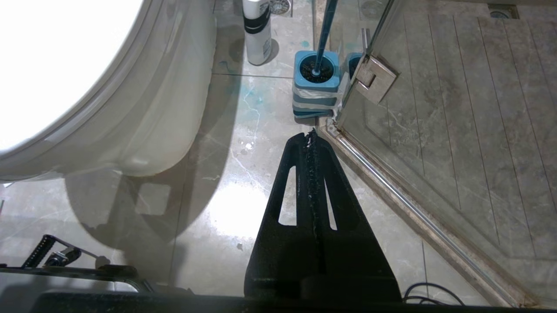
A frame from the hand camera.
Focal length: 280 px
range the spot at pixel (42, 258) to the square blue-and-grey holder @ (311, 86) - 0.703 m.
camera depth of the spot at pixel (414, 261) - 0.638 m.
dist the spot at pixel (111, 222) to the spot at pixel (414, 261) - 0.724 m.
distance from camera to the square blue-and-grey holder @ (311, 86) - 0.622 m.
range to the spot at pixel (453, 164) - 0.477 m.
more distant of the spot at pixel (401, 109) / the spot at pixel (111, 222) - The spot at pixel (111, 222).
